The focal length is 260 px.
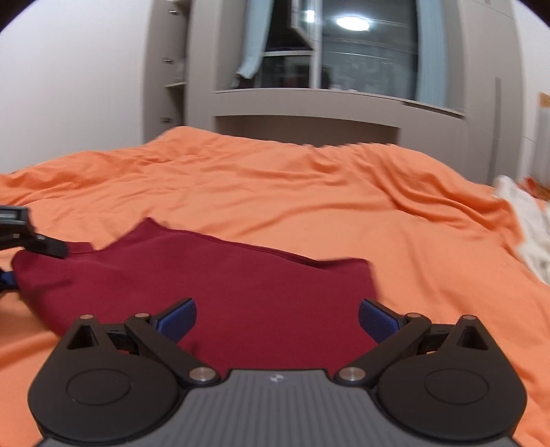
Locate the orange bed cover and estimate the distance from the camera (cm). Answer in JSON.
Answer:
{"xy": [309, 193], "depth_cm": 68.7}

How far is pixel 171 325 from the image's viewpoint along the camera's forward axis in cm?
10.0

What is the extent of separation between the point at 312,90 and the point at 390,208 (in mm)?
1226

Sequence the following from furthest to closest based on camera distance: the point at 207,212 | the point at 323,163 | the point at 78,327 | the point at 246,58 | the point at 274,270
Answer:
the point at 246,58 → the point at 323,163 → the point at 207,212 → the point at 274,270 → the point at 78,327

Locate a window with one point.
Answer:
(344, 69)

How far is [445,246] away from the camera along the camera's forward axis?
0.394m

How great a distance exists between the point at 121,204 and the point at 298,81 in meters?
2.183

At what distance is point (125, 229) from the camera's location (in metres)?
0.452

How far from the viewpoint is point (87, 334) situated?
70mm

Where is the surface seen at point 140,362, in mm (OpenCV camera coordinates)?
(-37, 32, 55)

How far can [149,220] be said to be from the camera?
1.343 feet

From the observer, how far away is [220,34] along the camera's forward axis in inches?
58.80

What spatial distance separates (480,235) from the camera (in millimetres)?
465

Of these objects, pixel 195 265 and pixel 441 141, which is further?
pixel 441 141

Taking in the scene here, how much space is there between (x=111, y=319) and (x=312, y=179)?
0.682m

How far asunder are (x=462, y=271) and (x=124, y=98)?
216.2cm

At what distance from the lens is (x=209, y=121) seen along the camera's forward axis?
5.842 feet

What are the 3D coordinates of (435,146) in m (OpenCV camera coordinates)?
(1.032, -0.615, 1.377)

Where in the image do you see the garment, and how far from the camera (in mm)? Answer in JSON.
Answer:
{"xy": [223, 282], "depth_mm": 293}

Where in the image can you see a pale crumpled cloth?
(529, 227)

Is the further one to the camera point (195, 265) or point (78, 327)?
point (195, 265)
